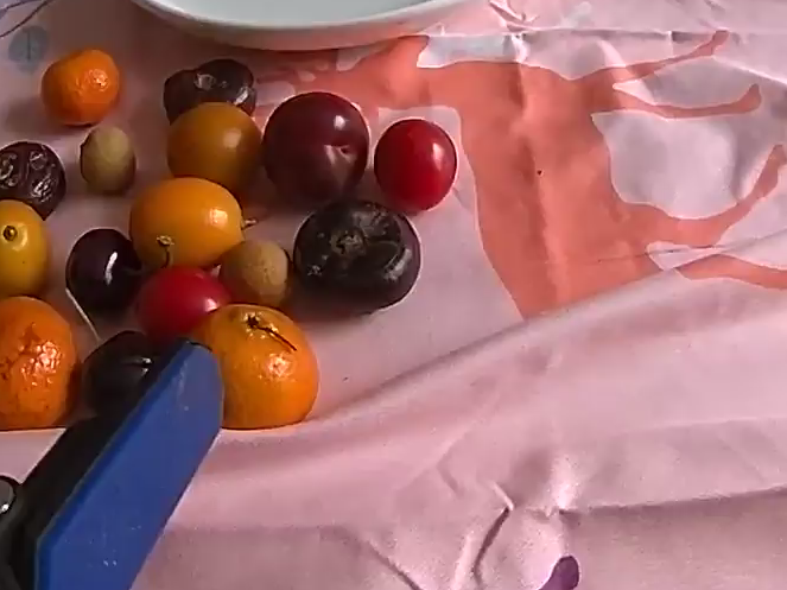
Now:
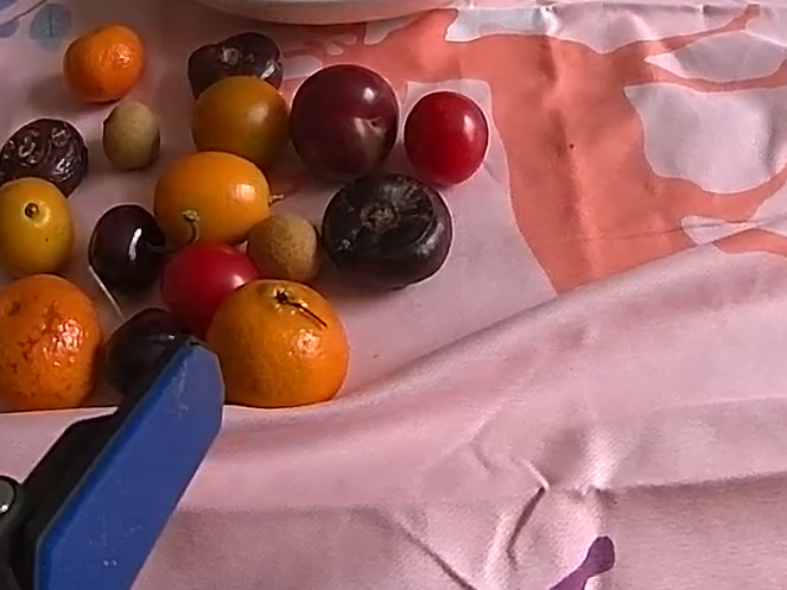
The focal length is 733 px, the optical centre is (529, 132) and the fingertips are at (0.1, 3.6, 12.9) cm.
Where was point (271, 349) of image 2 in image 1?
[242, 372]
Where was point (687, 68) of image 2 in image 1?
[655, 94]
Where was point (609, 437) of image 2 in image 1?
[573, 459]
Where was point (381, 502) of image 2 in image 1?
[351, 522]
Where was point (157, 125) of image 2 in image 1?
[132, 149]
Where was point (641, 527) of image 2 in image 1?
[605, 547]
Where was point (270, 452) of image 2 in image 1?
[242, 472]
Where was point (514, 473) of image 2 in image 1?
[481, 494]
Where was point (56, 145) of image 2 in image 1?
[34, 168]
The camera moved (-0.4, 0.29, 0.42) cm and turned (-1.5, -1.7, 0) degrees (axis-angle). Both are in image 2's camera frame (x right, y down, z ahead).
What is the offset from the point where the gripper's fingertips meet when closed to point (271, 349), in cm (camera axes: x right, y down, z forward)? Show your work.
Same point in image 1: (242, 372)
Lens distortion: too large to triangulate
Estimated depth ~ 17.8 cm
Right of the camera ~ -6.8 cm
Down from the camera ~ 5.7 cm
Offset = (right, down, depth) - fingertips = (-6.8, 5.7, 17.8) - (0.1, 3.6, 12.9) = (-6.9, 2.1, 4.9) cm
Would closing now pinch that exact spot? no
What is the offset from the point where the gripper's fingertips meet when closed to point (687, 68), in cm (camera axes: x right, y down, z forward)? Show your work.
Same point in image 1: (655, 94)
Lens distortion: small
With the camera's turn undone = (655, 94) rotated by (1.5, 1.7, 0) degrees = (678, 74)
Disparity in x = 678 - 687 = -9 px, too small to triangulate
Estimated depth ~ 31.1 cm
Right of the camera = (x - centre x) * depth / focal length = (687 - 529) * 31.1 / 733 = 6.7 cm
Down from the camera = (y - centre y) * depth / focal length = (68 - 132) * 31.1 / 733 = -2.7 cm
Offset = (right, down, depth) - fingertips = (6.7, -2.7, 31.1) - (0.1, 3.6, 12.9) = (6.6, -6.3, 18.2) cm
Would closing now pinch that exact spot? no
